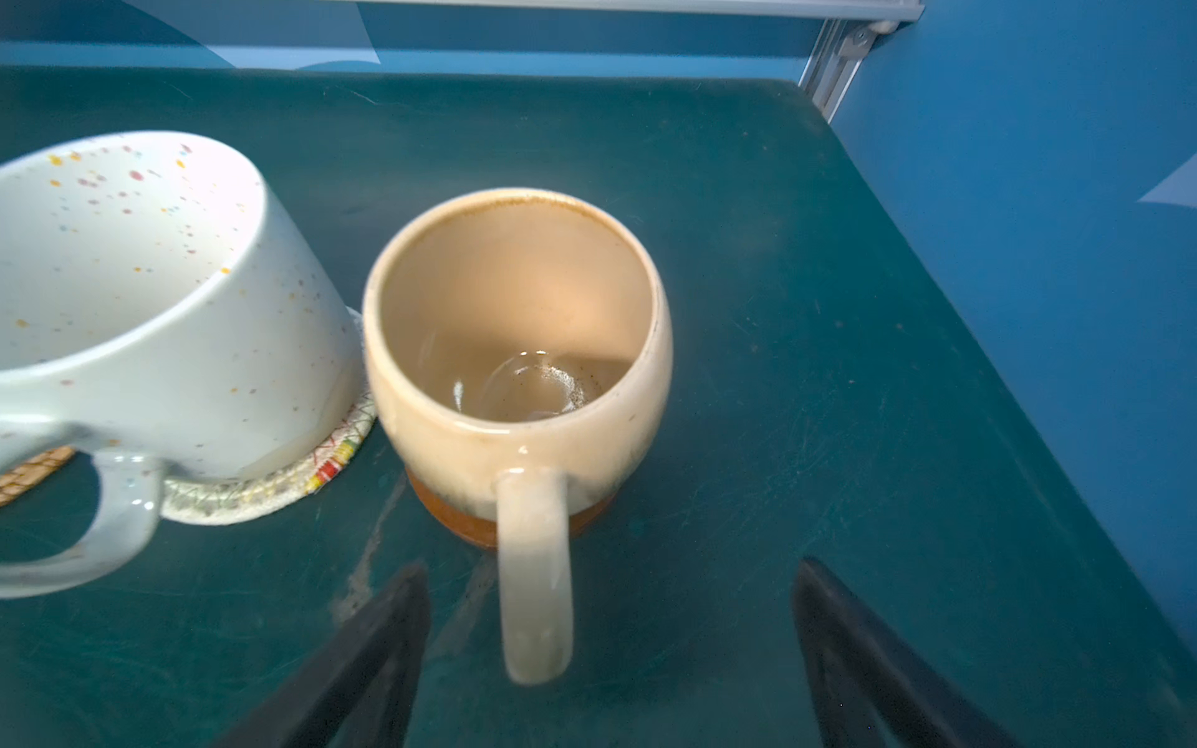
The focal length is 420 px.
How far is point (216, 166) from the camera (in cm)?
14.7
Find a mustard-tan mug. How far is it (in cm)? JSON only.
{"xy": [454, 454], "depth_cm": 10.5}
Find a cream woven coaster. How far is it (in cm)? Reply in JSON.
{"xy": [259, 506], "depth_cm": 17.3}
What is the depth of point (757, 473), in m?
0.203
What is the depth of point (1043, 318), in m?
0.234
